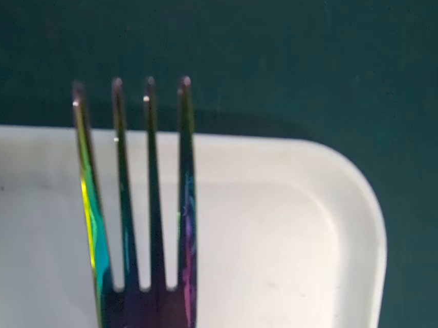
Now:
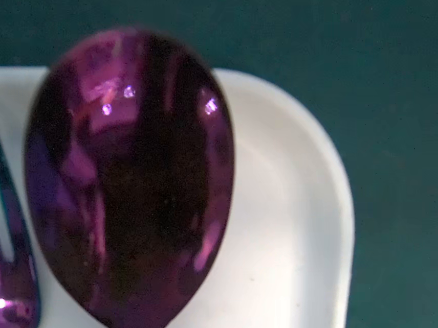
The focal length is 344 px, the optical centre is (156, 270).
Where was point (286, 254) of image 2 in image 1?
[330, 276]
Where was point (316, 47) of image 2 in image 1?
[354, 123]
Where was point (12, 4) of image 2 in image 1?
[144, 82]
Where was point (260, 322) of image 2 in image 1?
out of view
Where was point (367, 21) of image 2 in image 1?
[389, 106]
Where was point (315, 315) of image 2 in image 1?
[351, 323]
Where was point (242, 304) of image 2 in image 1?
[295, 315]
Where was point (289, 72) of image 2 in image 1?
[336, 140]
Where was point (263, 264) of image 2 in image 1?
[313, 283]
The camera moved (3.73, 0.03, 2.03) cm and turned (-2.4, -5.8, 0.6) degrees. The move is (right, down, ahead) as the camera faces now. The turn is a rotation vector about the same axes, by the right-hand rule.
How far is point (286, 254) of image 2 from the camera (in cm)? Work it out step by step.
Same point in image 1: (330, 276)
Lens distortion: small
With the camera's turn undone = (330, 276) rotated by (2.4, 5.8, -0.6) degrees = (376, 259)
Disparity in x = 376 - 286 = 90 px
Pixels from centre = 376 - 156 = 220 px
Depth = (focal length * move right - pixels from centre * move ahead) / disparity = (344 * 3.73 - 220 * 2.03) / 90 = (1283.12 - 446.6) / 90 = 836.52 / 90 = 9.3 cm
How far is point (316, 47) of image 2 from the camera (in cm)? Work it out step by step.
Same point in image 1: (354, 123)
Lens distortion: small, but non-square pixels can throw off triangulation
Depth by eye: about 8.5 cm
